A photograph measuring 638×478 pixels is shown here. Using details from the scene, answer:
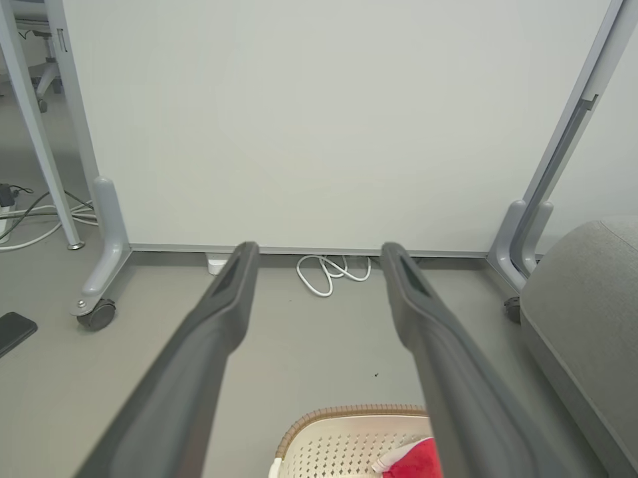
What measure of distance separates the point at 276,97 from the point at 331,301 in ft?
1.510

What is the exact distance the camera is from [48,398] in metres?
0.533

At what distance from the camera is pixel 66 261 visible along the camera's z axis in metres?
0.803

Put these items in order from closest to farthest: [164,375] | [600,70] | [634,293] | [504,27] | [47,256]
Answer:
[164,375]
[634,293]
[504,27]
[600,70]
[47,256]

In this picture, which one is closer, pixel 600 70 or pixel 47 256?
pixel 600 70

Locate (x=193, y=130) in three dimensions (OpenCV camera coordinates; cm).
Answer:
(-24.0, -21.0, 62.4)

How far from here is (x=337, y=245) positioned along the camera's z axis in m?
0.808

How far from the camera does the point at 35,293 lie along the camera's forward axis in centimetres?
71.1

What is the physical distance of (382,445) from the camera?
1.423ft

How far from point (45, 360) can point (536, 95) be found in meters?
1.075

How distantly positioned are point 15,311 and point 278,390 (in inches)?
22.55

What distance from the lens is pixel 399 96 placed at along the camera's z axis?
616 mm

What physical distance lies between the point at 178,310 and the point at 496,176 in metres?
0.775

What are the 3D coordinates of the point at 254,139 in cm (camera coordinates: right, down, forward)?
(-12.8, -19.9, 64.3)

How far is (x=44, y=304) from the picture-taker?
2.263 ft

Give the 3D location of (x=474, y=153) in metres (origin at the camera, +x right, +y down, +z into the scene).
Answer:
(0.346, -0.191, 0.696)

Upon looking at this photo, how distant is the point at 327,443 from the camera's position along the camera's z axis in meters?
0.418

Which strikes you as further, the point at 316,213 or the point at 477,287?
the point at 477,287

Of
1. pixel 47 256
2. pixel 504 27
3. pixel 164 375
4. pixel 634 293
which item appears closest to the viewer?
pixel 164 375

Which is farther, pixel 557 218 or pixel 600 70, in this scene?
pixel 557 218

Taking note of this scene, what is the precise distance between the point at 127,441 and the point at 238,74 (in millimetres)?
626

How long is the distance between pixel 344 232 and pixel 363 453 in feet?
1.525

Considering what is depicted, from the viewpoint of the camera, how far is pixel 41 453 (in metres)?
0.465
